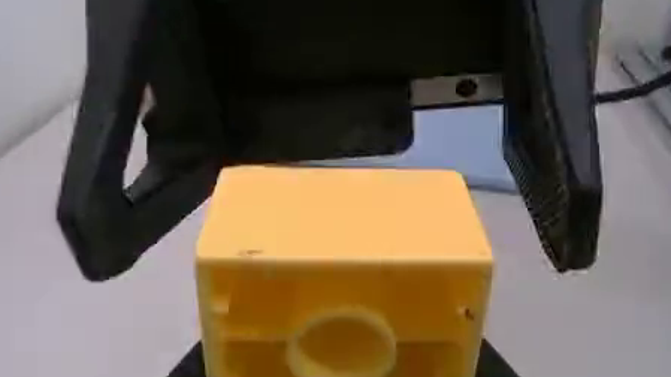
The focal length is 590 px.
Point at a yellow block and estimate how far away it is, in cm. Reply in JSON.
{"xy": [342, 286], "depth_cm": 6.5}
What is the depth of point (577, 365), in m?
0.371
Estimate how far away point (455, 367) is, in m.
0.070
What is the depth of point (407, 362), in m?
0.071
